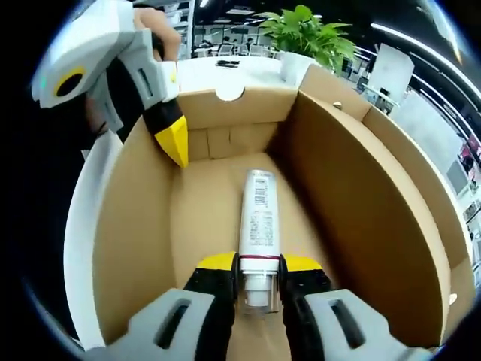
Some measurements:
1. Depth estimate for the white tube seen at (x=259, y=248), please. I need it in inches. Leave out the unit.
4.1
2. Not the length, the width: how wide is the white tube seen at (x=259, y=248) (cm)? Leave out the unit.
2.9
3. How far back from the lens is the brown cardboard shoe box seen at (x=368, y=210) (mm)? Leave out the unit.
95
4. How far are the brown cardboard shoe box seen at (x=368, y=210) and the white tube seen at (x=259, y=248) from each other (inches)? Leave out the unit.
3.4
